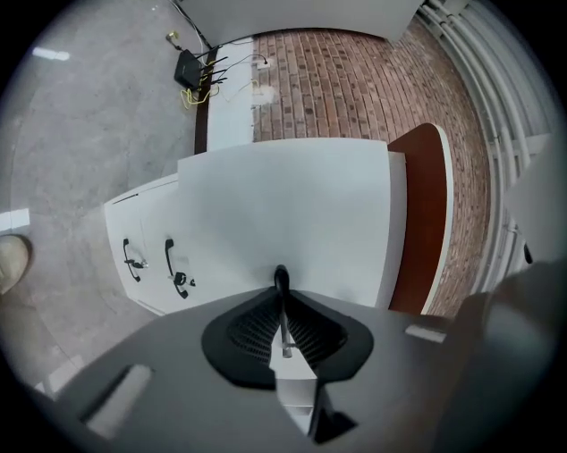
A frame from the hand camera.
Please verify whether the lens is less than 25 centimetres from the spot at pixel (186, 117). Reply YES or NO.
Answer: NO
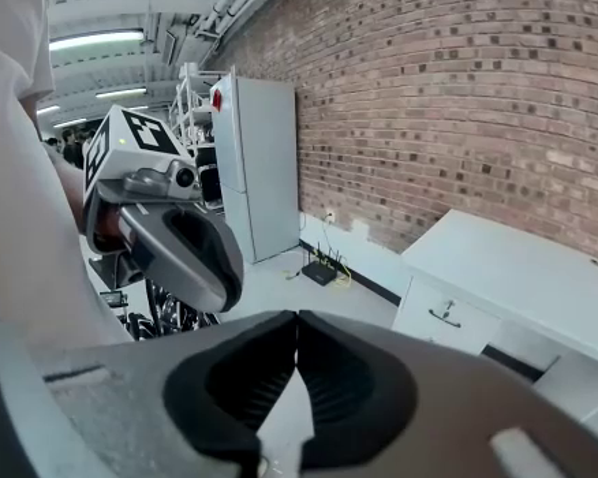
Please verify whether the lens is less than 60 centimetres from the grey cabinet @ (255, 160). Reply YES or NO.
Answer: NO
